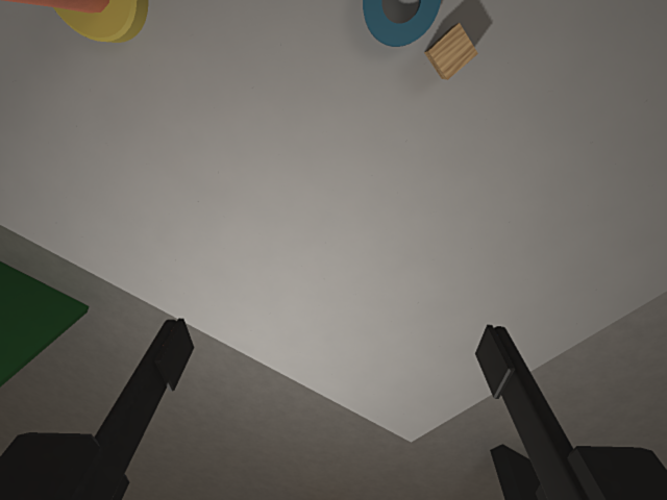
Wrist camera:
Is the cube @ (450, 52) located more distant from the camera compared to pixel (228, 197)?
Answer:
No.
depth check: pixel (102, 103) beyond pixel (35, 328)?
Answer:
No.
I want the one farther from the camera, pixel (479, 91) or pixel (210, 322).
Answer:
Pixel (210, 322).
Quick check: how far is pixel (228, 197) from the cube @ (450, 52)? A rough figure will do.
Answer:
Around 28 centimeters.
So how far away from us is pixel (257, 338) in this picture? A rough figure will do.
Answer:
Around 50 centimeters.
